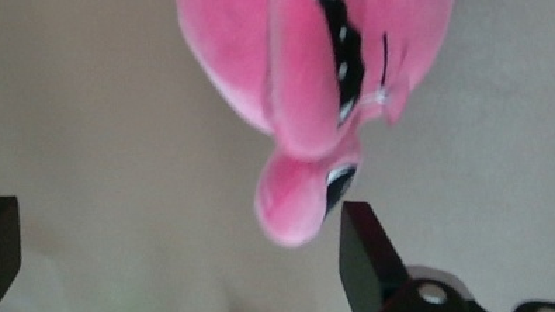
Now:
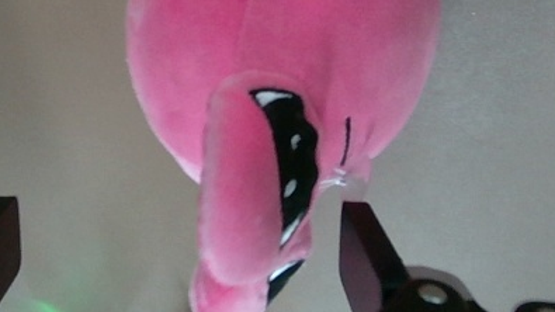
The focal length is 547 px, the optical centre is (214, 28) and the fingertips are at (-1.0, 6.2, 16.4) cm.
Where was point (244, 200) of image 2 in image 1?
[307, 63]
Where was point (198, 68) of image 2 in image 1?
out of view
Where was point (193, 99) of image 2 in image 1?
[246, 26]
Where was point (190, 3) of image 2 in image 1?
out of view
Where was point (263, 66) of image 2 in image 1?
out of view
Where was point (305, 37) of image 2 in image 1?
out of view
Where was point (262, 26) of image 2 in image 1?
out of view
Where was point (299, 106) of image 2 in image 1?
[343, 8]
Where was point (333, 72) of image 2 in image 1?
out of view
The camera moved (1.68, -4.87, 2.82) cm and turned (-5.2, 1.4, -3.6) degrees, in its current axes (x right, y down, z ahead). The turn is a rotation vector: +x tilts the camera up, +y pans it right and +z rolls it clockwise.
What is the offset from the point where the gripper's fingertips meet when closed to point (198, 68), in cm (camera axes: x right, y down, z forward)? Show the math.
In image 1: out of view, so can't triangulate
Depth ≈ 20.3 cm
Right of the camera = (x − centre x) × depth / focal length = (198 − 214) × 20.3 / 547 = -0.6 cm
Down from the camera = (y − centre y) × depth / focal length = (68 − 28) × 20.3 / 547 = 1.5 cm
From the fingertips = (right, down, depth) − fingertips = (-0.6, 1.5, 20.3) − (-1.0, 6.2, 16.4) = (0.4, -4.7, 3.9) cm
Is that point where the fingertips would close? no
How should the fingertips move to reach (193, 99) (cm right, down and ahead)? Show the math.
In image 1: (246, 26)
Lens distortion: small
Without the rotation = (246, 26) rotated by (5.2, -1.4, 3.6) degrees = (234, -22)
Shift in y = -22 − 99 = -121 px
Pixels from centre = -22 − 28 = -50 px
Depth = (focal length × move down − pixels from centre × move ahead) / shift = (547 × (-4.87) − (-50) × 2.82) / (-121) = (-2663.89 − (-141)) / (-121) = -2522.89 / (-121) = 20.9 cm
Right of the camera = (x − centre x) × depth / focal length = (193 − 214) × 20.9 / 547 = -0.8 cm
Down from the camera = (y − centre y) × depth / focal length = (99 − 28) × 20.9 / 547 = 2.7 cm
From the fingertips = (right, down, depth) − fingertips = (-0.8, 2.7, 20.9) − (-1.0, 6.2, 16.4) = (0.2, -3.5, 4.5) cm
Is that point where the fingertips would close? no
